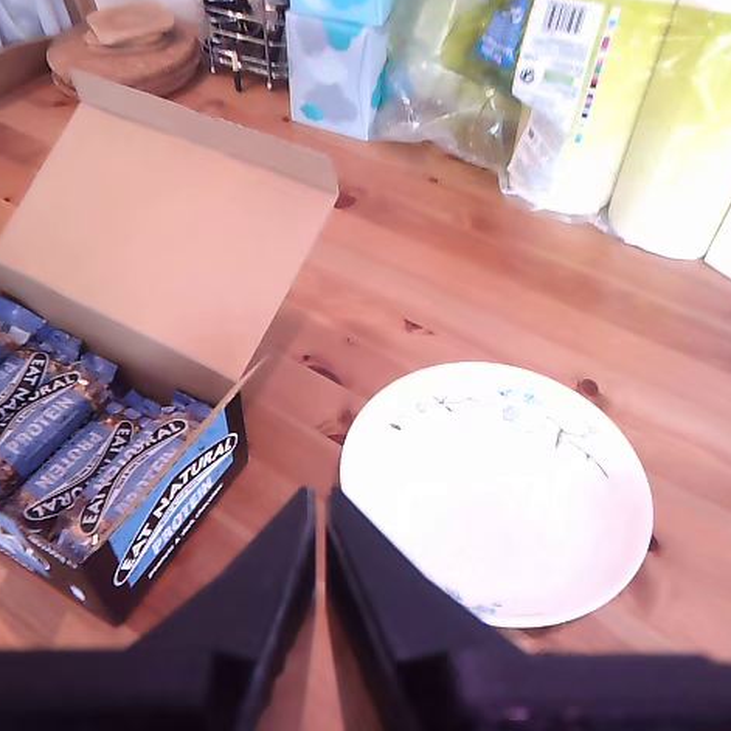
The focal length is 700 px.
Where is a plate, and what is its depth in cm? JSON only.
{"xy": [506, 486], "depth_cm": 47.6}
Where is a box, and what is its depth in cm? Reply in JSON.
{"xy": [134, 245], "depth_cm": 48.3}
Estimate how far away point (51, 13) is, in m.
0.951
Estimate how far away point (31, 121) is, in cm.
83.1
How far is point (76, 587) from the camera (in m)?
0.397
